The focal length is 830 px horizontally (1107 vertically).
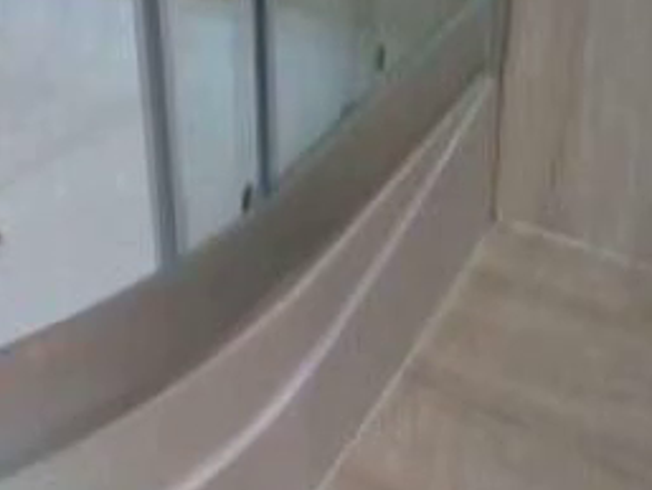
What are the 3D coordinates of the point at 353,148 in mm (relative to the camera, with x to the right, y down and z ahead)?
(20, -53, 641)

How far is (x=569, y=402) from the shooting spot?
28.38 inches

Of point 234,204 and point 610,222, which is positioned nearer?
point 234,204

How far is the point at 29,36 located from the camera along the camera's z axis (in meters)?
1.023

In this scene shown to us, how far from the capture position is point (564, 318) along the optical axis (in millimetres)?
808

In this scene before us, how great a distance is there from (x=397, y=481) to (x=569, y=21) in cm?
38.9

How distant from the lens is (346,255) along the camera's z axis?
63.1cm

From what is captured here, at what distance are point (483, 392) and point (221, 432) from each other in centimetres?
28.1

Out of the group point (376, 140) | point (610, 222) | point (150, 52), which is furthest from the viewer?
point (610, 222)

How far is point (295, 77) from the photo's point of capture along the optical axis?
1.880 ft

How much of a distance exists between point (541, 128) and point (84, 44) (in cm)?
53.1

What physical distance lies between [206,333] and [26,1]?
67.2 cm

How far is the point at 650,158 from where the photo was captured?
82.9 centimetres

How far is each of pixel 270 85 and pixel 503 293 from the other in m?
0.371

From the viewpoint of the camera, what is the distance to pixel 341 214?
62.9 cm

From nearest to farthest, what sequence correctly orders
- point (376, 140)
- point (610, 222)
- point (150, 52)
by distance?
point (150, 52), point (376, 140), point (610, 222)

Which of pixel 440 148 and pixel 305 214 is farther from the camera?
pixel 440 148

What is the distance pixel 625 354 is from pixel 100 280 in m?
0.475

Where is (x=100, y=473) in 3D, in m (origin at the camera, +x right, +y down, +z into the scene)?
(-0.137, 0.103, 0.482)

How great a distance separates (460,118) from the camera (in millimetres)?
806

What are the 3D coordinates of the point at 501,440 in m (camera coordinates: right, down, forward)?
(0.144, 0.123, 0.686)

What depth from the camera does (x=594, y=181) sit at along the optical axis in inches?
33.86

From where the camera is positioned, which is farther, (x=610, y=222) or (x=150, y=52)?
(x=610, y=222)
